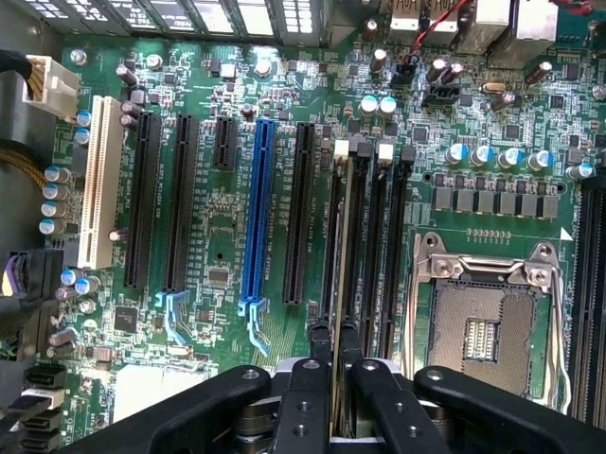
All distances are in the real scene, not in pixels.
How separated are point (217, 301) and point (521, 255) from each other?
156mm

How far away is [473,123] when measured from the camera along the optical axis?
0.189 m

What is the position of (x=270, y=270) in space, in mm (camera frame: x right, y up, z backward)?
(-16, -20, -193)

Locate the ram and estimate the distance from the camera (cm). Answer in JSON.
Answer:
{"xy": [339, 242], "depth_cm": 18.8}

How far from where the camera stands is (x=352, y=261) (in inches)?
7.36

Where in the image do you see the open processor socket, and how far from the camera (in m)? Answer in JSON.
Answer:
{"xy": [483, 331], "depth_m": 0.185}

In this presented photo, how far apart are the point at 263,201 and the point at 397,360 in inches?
4.10

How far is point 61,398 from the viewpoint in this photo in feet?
0.638

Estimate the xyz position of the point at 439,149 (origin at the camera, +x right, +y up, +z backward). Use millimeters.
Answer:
(70, 42, -189)

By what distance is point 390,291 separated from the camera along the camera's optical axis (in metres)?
0.186

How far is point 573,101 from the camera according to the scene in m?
0.186

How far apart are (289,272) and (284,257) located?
1.0 cm

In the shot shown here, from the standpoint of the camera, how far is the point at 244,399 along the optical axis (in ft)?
0.307

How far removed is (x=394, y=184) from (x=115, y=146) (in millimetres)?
143

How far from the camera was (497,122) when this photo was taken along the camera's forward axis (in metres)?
0.188

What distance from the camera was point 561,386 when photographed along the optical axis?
18.2cm
